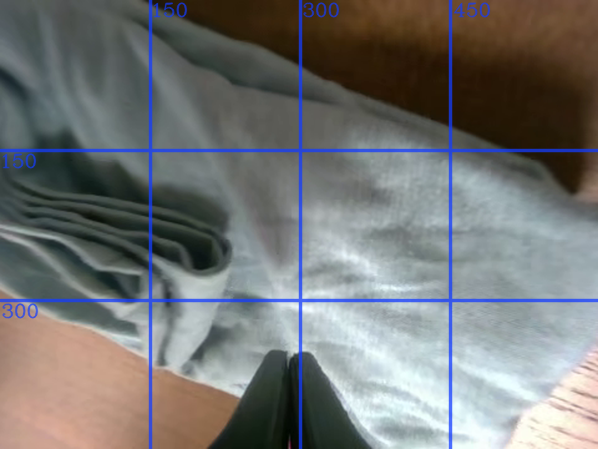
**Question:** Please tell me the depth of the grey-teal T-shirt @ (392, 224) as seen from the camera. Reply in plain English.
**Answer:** The camera sees the grey-teal T-shirt @ (392, 224) at a depth of 12.7 centimeters.

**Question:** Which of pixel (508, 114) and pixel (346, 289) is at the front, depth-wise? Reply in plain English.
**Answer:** Of pixel (508, 114) and pixel (346, 289), the camera is closer to pixel (508, 114).

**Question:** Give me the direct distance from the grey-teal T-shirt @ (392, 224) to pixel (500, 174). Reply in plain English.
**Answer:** The actual distance between the grey-teal T-shirt @ (392, 224) and pixel (500, 174) is close to 3.3 centimeters.

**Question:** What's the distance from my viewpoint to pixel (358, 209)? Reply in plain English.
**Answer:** Seen from the camera, pixel (358, 209) lies at a depth of 12.8 centimeters.

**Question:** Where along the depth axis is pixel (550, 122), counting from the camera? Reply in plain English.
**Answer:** In this image, the depth of pixel (550, 122) is roughly 11.5 centimeters.

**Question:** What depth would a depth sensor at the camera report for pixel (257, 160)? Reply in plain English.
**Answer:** From where the picture was taken, pixel (257, 160) is about 12.9 centimeters away.

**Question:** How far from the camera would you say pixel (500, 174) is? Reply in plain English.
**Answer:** In camera coordinates, pixel (500, 174) has a depth of 11.3 centimeters.

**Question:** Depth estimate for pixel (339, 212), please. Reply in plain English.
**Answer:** The camera is separated from pixel (339, 212) by 13.0 centimeters.

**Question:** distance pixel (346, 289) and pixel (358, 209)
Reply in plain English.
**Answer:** As the crow flies, pixel (346, 289) to pixel (358, 209) is 3.1 centimeters.

